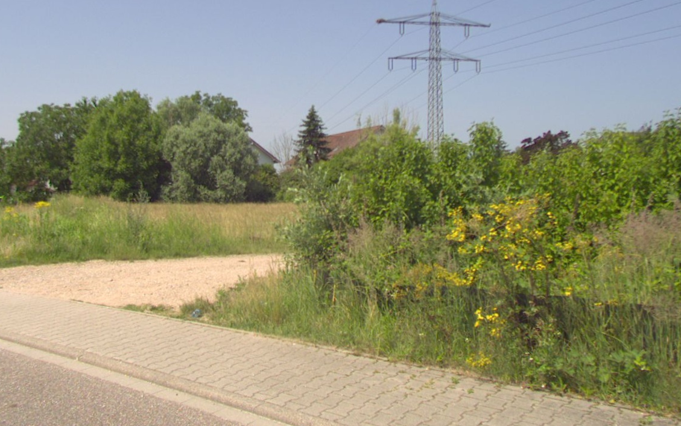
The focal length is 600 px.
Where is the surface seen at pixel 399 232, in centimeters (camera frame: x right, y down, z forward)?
(65, 20, 701)

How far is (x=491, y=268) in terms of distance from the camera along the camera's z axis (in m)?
5.80

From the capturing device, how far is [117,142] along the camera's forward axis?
5110 centimetres

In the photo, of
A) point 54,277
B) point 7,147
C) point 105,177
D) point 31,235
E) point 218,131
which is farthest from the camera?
point 7,147

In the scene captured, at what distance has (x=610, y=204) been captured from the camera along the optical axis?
21.7ft

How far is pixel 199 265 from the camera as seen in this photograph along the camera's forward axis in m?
12.2

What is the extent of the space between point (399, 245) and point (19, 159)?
61.6 metres

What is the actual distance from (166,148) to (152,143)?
87.7 inches

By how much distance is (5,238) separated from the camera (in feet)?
38.8

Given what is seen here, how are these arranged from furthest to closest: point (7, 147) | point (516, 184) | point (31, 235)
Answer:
point (7, 147) > point (31, 235) > point (516, 184)

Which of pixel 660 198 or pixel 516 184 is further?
pixel 516 184

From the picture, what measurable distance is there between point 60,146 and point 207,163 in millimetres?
18044

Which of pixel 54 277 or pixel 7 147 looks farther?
pixel 7 147

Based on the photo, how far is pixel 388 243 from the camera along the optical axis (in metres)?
6.43

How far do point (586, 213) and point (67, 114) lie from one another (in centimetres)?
6236

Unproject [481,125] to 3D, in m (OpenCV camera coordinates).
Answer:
(1.56, -0.97, 7.07)

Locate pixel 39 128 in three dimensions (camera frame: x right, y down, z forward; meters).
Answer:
(-31.36, -8.53, 58.83)

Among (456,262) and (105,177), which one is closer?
(456,262)

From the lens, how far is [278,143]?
69264 mm

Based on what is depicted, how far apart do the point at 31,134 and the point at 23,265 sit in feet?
176

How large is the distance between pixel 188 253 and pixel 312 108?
62595 mm

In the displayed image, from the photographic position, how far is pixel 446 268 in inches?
240

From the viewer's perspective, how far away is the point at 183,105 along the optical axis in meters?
64.2
